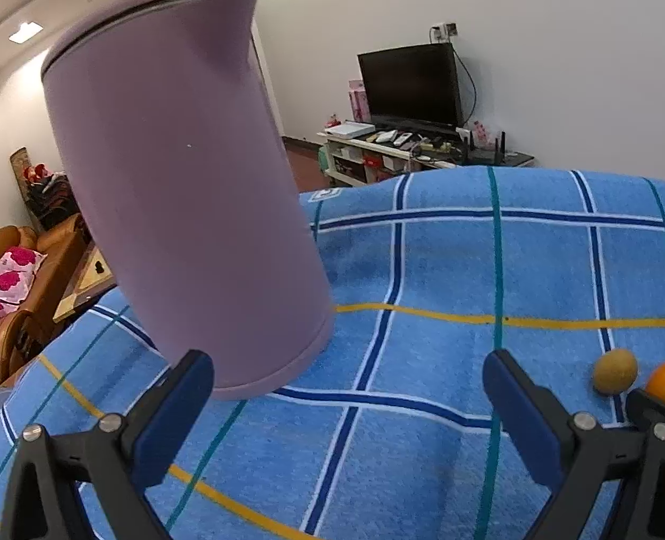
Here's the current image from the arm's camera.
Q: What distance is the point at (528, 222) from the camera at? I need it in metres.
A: About 0.205m from the camera.
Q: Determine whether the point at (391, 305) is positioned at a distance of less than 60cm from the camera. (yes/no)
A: yes
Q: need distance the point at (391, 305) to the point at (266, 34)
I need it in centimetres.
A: I get 415.3cm.
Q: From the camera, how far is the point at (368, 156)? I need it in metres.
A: The depth is 1.916m.
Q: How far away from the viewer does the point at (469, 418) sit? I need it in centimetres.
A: Somewhere near 14.4cm.
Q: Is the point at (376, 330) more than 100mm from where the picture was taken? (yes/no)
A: yes
